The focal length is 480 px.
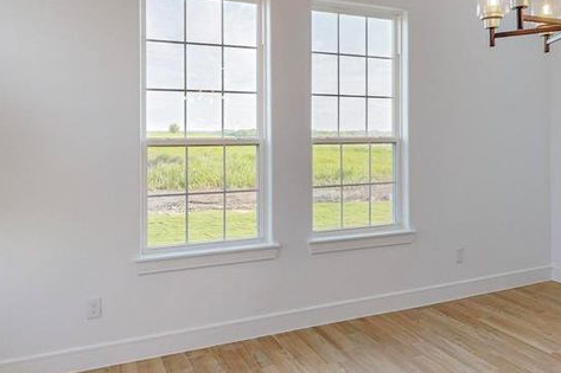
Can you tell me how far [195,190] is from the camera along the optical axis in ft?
10.5

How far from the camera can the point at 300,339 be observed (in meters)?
3.40

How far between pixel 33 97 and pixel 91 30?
0.52 meters

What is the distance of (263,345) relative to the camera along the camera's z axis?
331cm

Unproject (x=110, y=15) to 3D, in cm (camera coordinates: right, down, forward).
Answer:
(-103, -104, 279)

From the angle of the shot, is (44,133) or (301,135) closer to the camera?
(44,133)

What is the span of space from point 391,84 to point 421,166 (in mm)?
701

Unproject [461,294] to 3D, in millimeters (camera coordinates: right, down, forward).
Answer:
(1519, 881, 4189)

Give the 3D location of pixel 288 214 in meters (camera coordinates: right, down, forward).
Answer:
(0.06, 0.19, 3.44)

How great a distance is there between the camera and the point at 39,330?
9.30ft

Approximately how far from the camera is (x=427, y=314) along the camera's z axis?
385 centimetres

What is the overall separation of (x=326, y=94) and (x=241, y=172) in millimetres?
878

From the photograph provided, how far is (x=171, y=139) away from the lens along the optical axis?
310 centimetres

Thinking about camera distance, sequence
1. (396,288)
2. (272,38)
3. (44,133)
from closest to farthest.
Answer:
1. (44,133)
2. (272,38)
3. (396,288)

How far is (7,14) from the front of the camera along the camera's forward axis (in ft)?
8.38

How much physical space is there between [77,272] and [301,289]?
1518 mm

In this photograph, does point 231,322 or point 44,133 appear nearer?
point 44,133

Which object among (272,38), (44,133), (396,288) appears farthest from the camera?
(396,288)

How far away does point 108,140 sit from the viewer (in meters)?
2.88

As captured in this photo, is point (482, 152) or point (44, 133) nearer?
point (44, 133)

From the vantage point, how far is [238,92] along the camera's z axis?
3265 mm

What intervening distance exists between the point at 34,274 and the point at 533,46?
14.3 ft

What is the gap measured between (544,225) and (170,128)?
3587 millimetres
